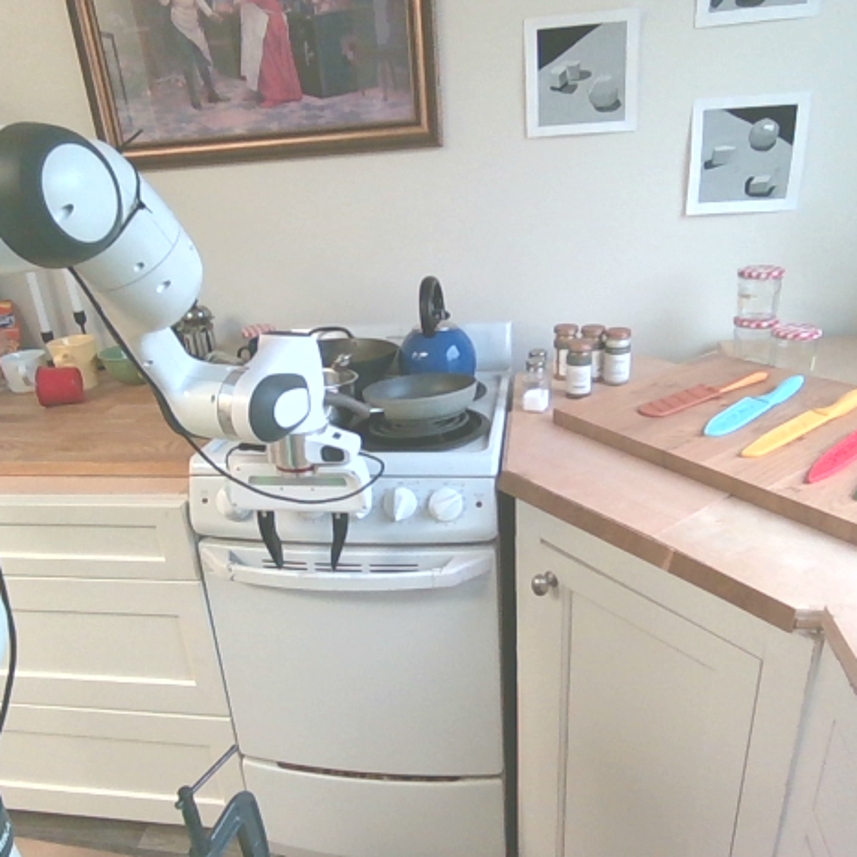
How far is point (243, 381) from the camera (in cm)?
86.3
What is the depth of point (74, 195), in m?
0.508
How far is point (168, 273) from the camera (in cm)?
68.0
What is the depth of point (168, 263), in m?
0.676
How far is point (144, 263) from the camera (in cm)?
66.0
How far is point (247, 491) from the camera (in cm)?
102.2
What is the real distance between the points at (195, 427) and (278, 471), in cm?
14.7
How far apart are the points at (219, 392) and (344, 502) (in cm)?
24.4
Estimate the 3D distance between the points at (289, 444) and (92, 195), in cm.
48.2
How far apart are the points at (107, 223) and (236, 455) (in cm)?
51.5
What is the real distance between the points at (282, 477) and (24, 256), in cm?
53.4
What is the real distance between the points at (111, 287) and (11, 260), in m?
0.141
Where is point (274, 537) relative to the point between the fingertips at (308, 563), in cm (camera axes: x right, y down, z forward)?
-4.6, -4.1, -2.0
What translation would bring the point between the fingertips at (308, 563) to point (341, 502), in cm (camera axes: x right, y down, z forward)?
5.5, -9.5, -6.1
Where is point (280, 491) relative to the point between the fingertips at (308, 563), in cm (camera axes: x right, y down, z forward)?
-3.2, -11.0, -5.4
